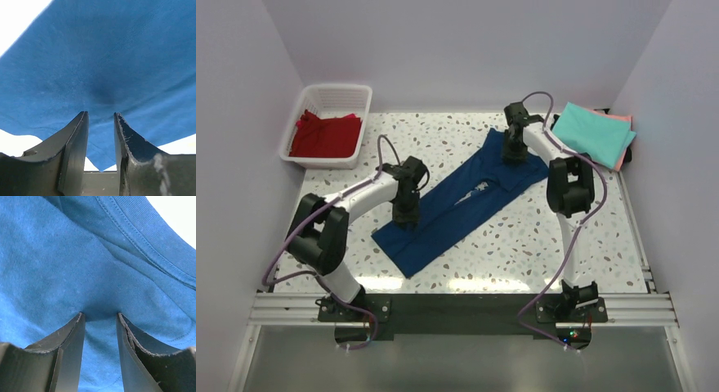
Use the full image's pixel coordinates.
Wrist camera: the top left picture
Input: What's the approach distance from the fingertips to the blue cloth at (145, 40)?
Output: Still 2.4 centimeters.
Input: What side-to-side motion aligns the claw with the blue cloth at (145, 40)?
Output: It's 3.2 centimeters to the right.
